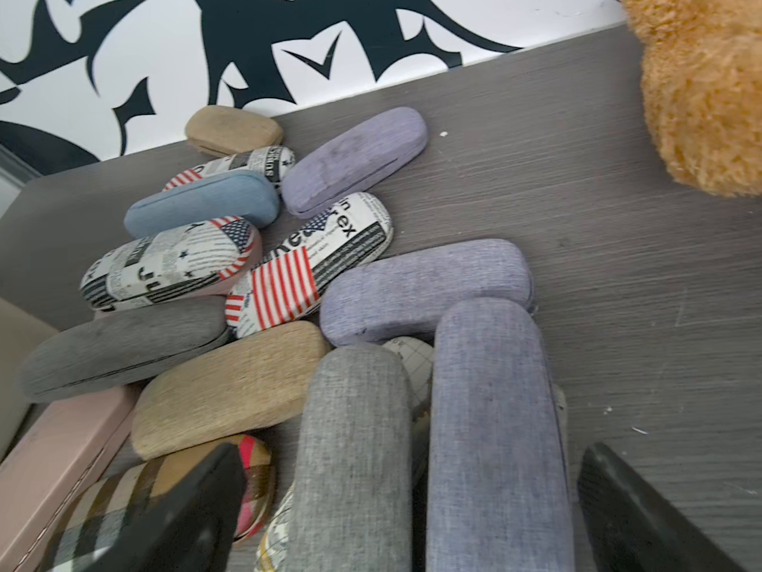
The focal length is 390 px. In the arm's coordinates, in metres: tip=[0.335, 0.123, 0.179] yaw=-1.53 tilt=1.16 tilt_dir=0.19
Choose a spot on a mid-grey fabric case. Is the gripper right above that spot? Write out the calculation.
Mid-grey fabric case: pixel (354, 460)
Spot straight below the gripper: (491, 509)
Gap right in the image ~ -0.064 m
Gap up in the image ~ 0.020 m
Image right, in the arm's axes = (cos(yaw), sin(yaw)) = (cos(-1.53), sin(-1.53)) = (0.041, -0.999)
Image up, in the arm's axes = (-sin(yaw), cos(yaw)) = (0.999, 0.041)
Move = gap right * image right + gap up * image up = -0.064 * (0.041, -0.999) + 0.020 * (0.999, 0.041) = (0.017, 0.065) m
Target = tip + move = (0.335, 0.123) + (0.017, 0.065) = (0.352, 0.188) m
Distance to move = sqrt(0.017**2 + 0.065**2) = 0.067 m
Lined up (within 0.02 m)? 0.067 >= 0.02, so no
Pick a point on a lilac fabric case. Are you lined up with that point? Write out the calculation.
Lilac fabric case: pixel (495, 430)
Spot straight below the gripper: (491, 509)
Gap right in the image ~ 0.005 m
Gap up in the image ~ 0.029 m
Image right, in the arm's axes = (cos(yaw), sin(yaw)) = (cos(-1.53), sin(-1.53)) = (0.041, -0.999)
Image up, in the arm's axes = (-sin(yaw), cos(yaw)) = (0.999, 0.041)
Move = gap right * image right + gap up * image up = 0.005 * (0.041, -0.999) + 0.029 * (0.999, 0.041) = (0.029, -0.004) m
Target = tip + move = (0.335, 0.123) + (0.029, -0.004) = (0.364, 0.119) m
Distance to move = sqrt(0.029**2 + (-0.004)**2) = 0.029 m
Lined up (within 0.02 m)? 0.029 >= 0.02, so no
